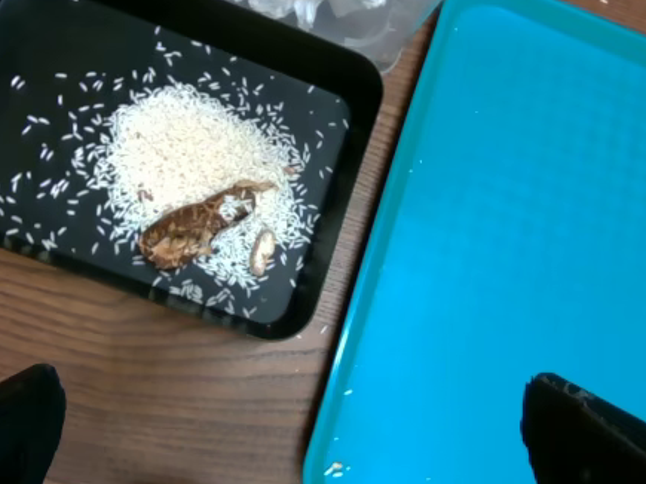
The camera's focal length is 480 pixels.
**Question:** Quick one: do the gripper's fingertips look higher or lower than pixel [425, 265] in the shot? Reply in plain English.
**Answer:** In the shot, the gripper's fingertips appear lower than pixel [425, 265].

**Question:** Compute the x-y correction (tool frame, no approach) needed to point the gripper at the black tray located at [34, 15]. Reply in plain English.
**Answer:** About 17.3 centimetres to the left and 5.6 centimetres up.

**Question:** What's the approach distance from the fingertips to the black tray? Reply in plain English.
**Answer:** 27.3 centimetres forward.

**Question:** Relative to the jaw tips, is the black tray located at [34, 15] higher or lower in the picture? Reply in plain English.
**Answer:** In the picture, the black tray located at [34, 15] appears higher than the jaw tips.

